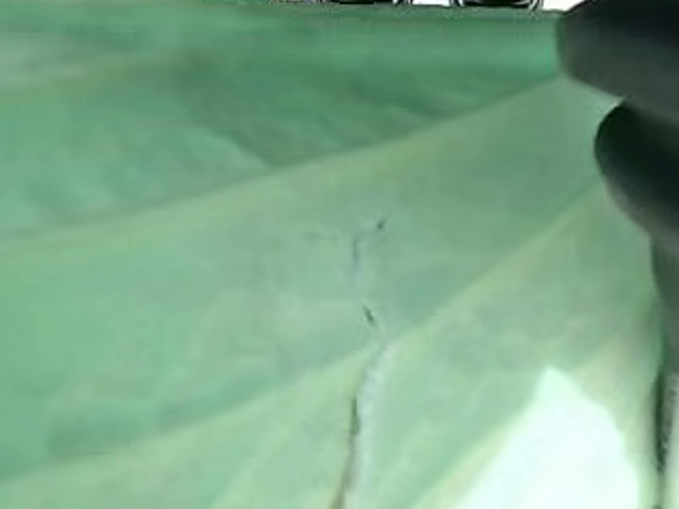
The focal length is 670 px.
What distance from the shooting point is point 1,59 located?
0.09 metres

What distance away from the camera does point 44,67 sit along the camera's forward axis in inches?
3.35

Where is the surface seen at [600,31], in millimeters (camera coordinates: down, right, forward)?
(-20, 24, 60)

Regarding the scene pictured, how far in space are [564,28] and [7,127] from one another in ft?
0.21

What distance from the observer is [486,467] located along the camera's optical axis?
0.08 m

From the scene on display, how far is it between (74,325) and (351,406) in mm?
33

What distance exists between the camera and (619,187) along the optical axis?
0.07 meters

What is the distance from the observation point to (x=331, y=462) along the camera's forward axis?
0.08 meters

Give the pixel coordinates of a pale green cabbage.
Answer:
[108, 406]

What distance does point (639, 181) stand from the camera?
0.213ft

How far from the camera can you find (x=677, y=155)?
0.203 feet

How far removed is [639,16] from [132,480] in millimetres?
72

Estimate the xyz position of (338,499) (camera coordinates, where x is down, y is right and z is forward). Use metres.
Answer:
(0.030, 0.000, 0.081)

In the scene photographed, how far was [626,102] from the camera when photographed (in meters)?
0.06
